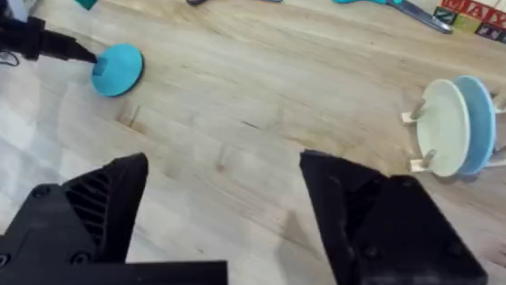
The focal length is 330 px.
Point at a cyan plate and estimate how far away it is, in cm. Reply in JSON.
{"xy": [117, 69], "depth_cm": 66.5}
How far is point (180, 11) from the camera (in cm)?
66.4
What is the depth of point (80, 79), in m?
0.694
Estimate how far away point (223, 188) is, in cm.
52.5
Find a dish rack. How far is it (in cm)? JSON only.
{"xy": [419, 140], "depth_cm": 45.2}
